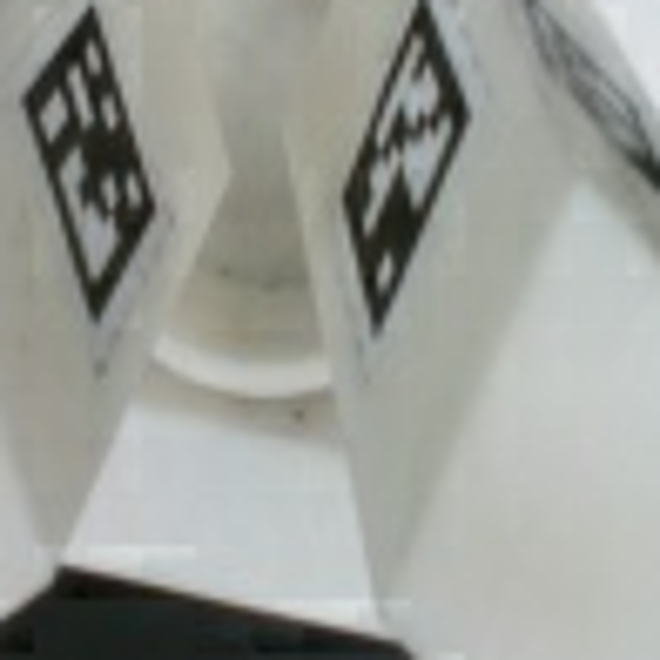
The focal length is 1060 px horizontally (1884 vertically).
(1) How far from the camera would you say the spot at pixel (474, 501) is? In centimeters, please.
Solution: 11.4
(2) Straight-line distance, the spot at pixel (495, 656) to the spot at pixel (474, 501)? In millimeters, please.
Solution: 11
